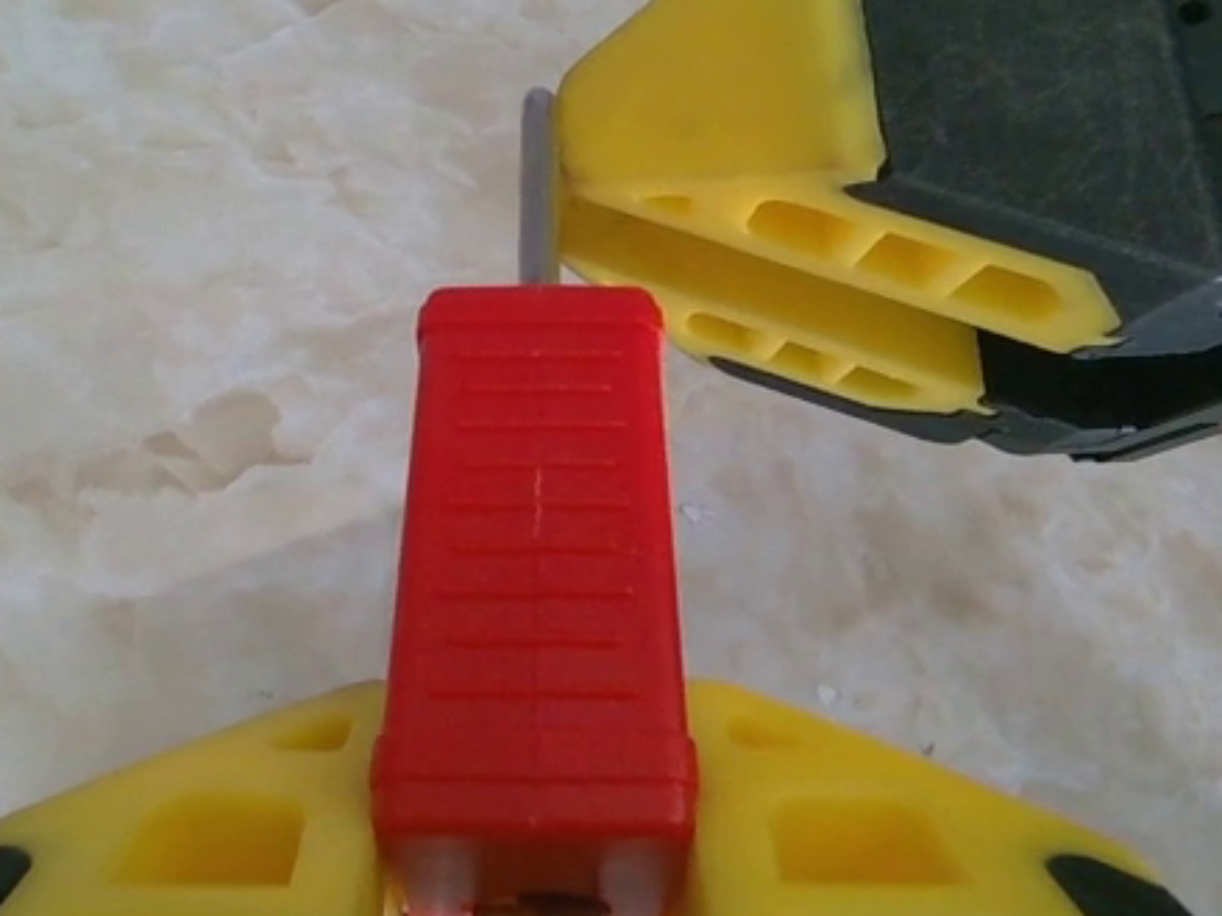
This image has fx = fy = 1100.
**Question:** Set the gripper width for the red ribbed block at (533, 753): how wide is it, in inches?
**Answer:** 0.8in

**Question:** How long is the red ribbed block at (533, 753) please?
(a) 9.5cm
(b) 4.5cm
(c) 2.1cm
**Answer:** (b)

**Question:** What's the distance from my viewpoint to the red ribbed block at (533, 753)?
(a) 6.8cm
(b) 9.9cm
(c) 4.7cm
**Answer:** (a)

